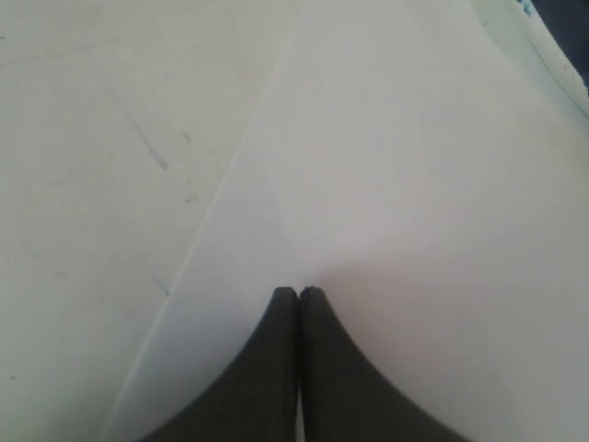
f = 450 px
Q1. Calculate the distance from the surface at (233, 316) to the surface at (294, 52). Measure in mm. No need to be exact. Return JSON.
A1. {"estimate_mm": 97}

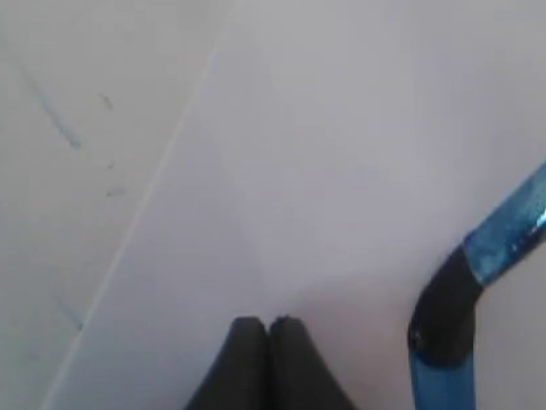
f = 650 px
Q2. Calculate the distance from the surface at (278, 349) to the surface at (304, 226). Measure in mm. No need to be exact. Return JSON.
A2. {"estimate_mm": 46}

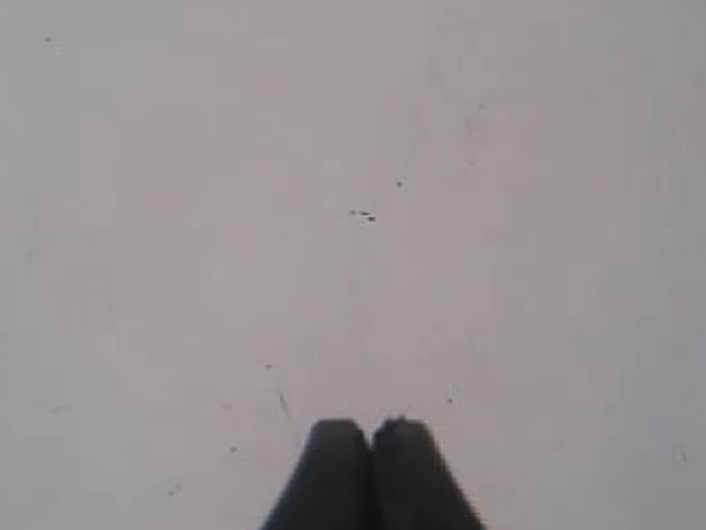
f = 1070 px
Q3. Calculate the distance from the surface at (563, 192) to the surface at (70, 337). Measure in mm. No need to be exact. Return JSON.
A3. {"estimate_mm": 153}

